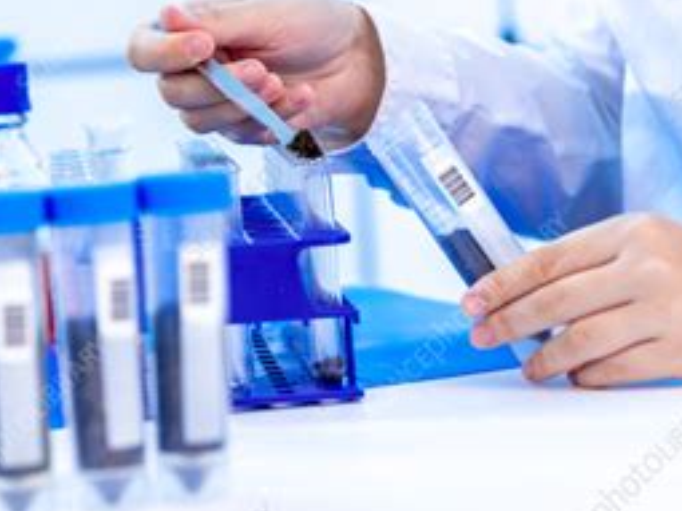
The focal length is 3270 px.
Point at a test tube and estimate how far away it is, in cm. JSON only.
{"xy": [188, 319], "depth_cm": 124.9}
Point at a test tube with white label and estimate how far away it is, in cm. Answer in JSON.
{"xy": [4, 335], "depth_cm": 123.1}
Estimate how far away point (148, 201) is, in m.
1.235
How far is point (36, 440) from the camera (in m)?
1.249
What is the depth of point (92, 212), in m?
1.227
